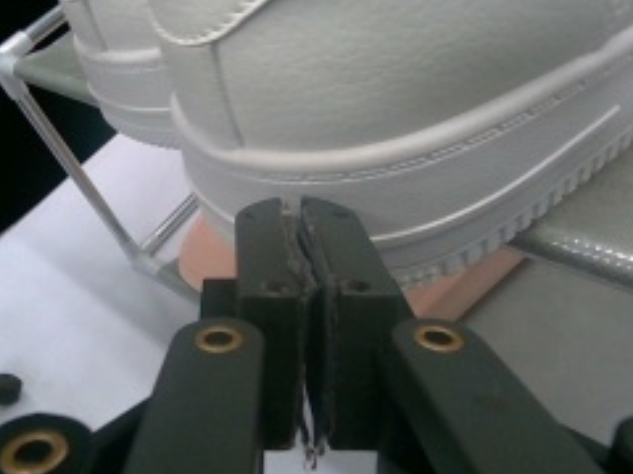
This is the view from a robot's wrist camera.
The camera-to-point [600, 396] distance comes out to 30 cm.
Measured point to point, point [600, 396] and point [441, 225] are 22 cm apart.
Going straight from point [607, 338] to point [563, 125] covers 22 cm.
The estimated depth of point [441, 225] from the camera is 12 cm.
